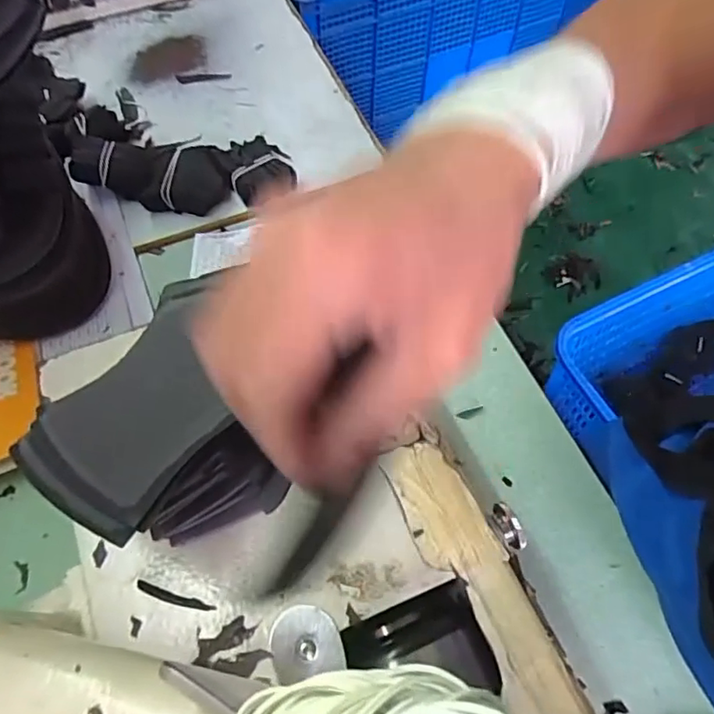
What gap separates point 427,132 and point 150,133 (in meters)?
0.55

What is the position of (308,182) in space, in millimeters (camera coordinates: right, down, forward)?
(-52, -187, 598)

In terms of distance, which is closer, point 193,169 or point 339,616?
point 339,616

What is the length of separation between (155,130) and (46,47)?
223mm

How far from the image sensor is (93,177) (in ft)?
1.84

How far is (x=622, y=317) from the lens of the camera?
3.670 ft

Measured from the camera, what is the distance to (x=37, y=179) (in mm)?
444

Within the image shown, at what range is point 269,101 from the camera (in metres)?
0.67

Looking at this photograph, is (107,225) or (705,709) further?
(107,225)

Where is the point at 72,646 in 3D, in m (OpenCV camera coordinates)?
(-0.099, 0.101, 0.191)

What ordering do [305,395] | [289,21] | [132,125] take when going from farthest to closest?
[289,21] → [132,125] → [305,395]

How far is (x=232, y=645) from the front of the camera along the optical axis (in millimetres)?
279

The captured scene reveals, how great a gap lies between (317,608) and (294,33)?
0.68m

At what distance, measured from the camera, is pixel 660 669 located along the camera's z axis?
0.39 metres

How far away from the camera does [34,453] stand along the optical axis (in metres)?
0.24

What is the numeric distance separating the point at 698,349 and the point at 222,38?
45.15 inches

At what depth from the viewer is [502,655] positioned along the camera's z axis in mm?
279

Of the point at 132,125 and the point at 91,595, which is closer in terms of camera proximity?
the point at 91,595

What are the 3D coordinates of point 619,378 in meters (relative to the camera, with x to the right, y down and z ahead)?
(0.599, 0.050, 1.284)

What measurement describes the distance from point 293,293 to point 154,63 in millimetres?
693

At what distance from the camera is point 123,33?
71.3 centimetres

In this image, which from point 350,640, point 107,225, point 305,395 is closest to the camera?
point 305,395

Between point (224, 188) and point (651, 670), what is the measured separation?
0.56 metres
